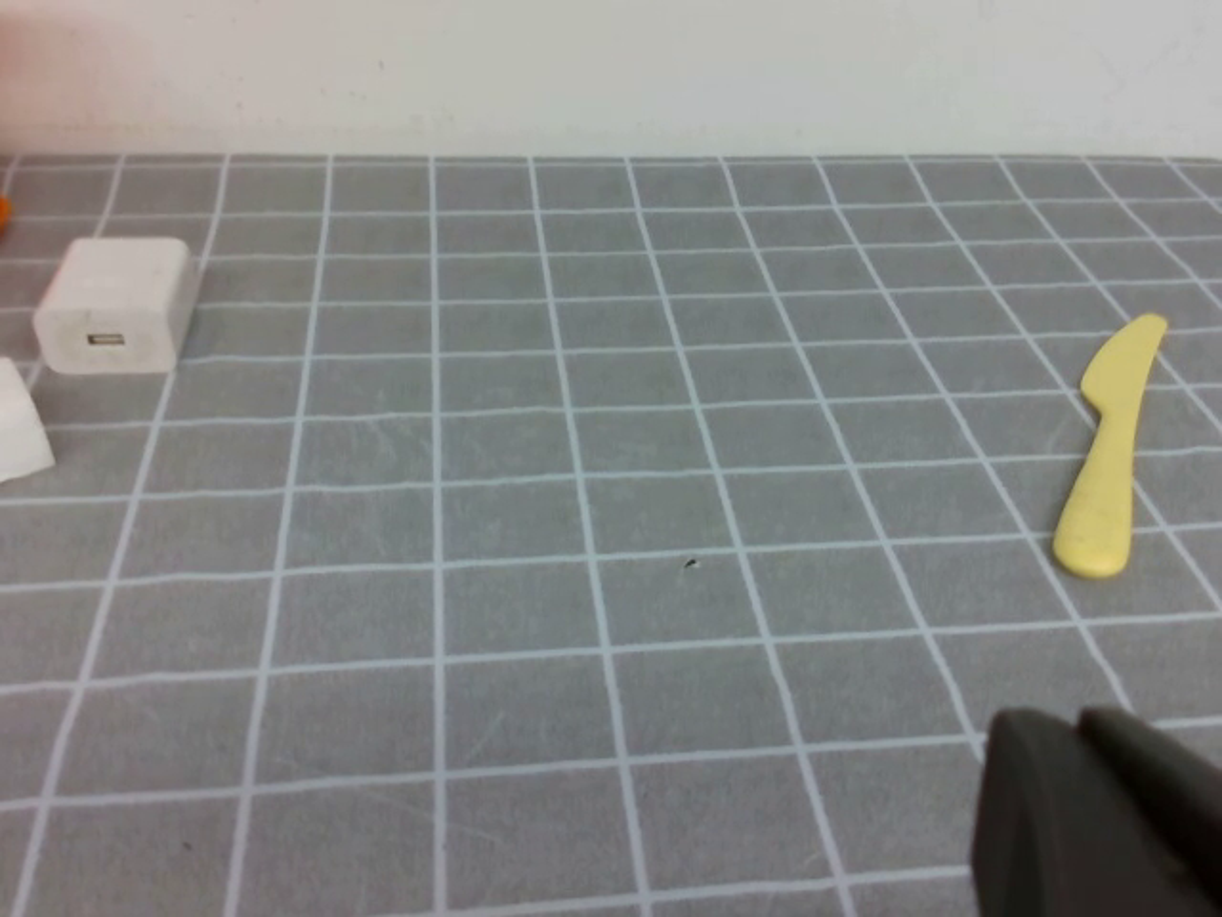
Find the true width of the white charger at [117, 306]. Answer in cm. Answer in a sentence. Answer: Width-wise, the white charger at [117, 306] comes in at 5.4 centimeters.
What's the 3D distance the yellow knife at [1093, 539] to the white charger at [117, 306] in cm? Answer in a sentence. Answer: The yellow knife at [1093, 539] and the white charger at [117, 306] are 35.5 centimeters apart.
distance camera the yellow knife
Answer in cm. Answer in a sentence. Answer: The yellow knife sits 39.8 centimeters from the camera.
